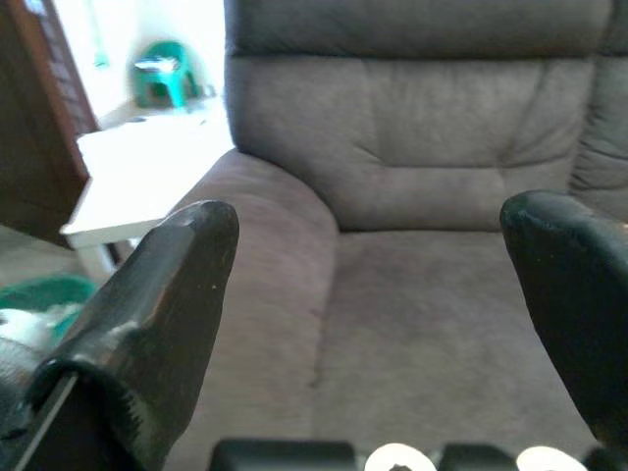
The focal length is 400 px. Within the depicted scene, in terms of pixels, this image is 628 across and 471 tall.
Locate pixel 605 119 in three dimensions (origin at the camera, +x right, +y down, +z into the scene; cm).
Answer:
(55.3, -19.7, 74.6)

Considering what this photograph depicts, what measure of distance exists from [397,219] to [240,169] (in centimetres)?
31.5

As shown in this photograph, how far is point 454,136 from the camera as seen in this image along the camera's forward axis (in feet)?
2.384

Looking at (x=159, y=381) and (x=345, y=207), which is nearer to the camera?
(x=159, y=381)

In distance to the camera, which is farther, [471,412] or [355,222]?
[355,222]

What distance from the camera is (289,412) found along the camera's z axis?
0.391 metres

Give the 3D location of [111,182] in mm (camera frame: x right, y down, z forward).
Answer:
(-613, -125, 1183)

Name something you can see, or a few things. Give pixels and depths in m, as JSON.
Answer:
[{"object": "seat cushion", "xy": [432, 323], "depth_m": 0.541}]

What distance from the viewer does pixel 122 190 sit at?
1128 mm

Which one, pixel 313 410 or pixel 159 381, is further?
pixel 313 410

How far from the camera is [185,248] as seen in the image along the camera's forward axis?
0.070 m

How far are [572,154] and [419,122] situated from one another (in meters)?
0.315

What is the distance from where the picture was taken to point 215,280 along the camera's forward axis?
84 millimetres

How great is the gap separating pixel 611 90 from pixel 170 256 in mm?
925

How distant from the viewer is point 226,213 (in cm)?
9.4

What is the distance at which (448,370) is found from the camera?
18.94 inches

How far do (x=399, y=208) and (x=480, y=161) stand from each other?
17.3cm

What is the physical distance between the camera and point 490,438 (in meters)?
0.424
